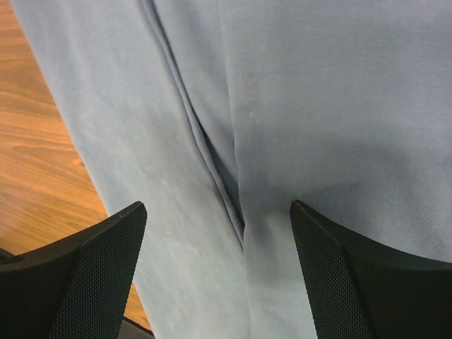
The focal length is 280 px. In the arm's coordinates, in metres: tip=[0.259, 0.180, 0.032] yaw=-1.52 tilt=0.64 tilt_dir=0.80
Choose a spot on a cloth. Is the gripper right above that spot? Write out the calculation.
Cloth: at (215, 112)
Where the gripper would land: (232, 192)
Offset right in the picture ≈ -0.010 m
Offset up in the picture ≈ 0.047 m
Picture right, in the arm's axes = (cos(yaw), sin(yaw)) = (cos(-1.52), sin(-1.52)) = (0.051, -0.999)
Picture up, in the arm's axes = (-sin(yaw), cos(yaw)) = (0.999, 0.051)
Move = offset right × picture right + offset up × picture up = -0.010 × (0.051, -0.999) + 0.047 × (0.999, 0.051) = (0.046, 0.012) m
Target = tip + move = (0.259, 0.180) + (0.046, 0.012) = (0.305, 0.192) m
Length of the move = √(0.046² + 0.012²) = 0.048 m
Lined up (within 0.02 m)? 0.048 ≥ 0.02, so no
